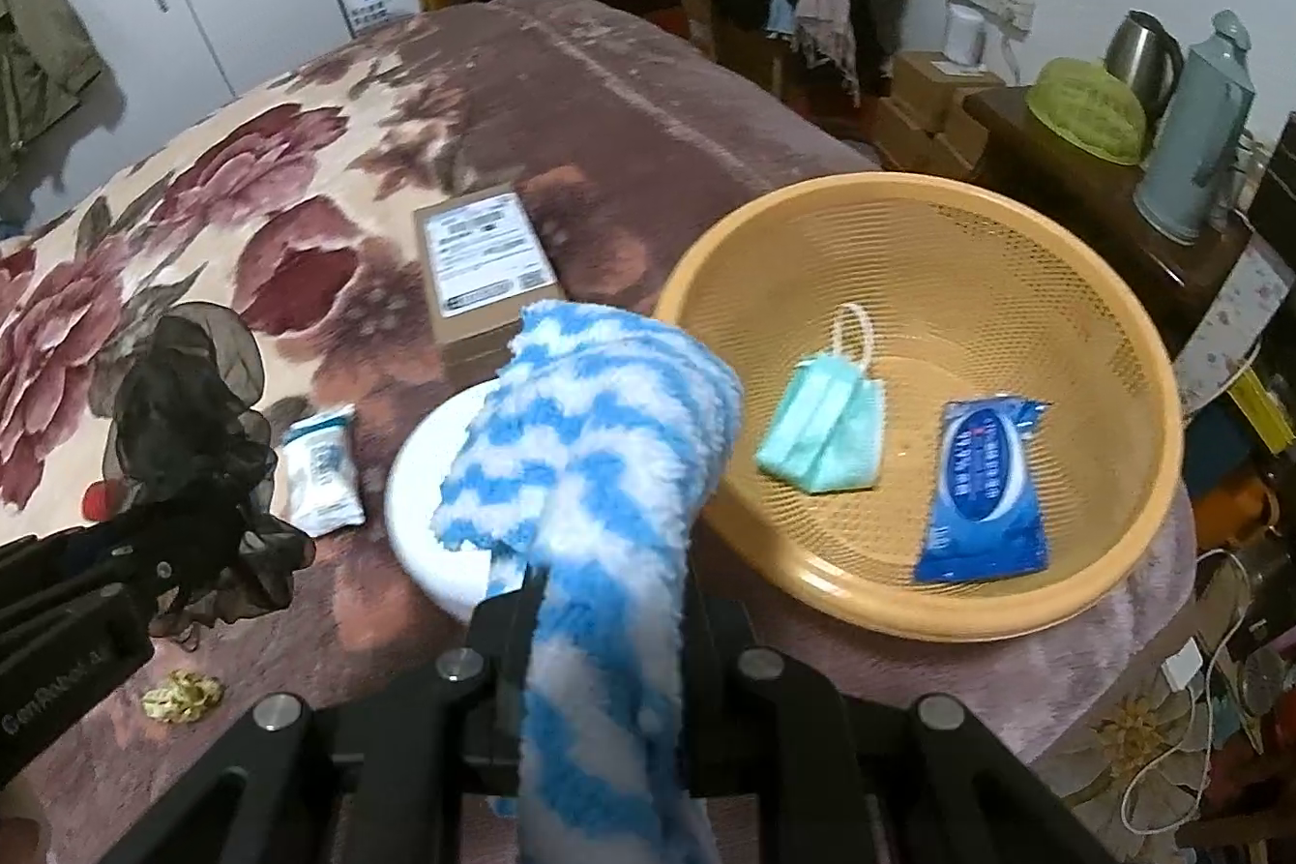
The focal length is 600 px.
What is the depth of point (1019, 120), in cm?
73.2
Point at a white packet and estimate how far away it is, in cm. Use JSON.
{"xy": [318, 445], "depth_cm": 37.2}
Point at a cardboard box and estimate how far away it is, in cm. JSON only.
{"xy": [485, 262], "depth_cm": 40.2}
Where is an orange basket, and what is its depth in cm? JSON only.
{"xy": [979, 297], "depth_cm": 32.2}
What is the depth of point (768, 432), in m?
0.322
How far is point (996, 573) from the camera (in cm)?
24.1
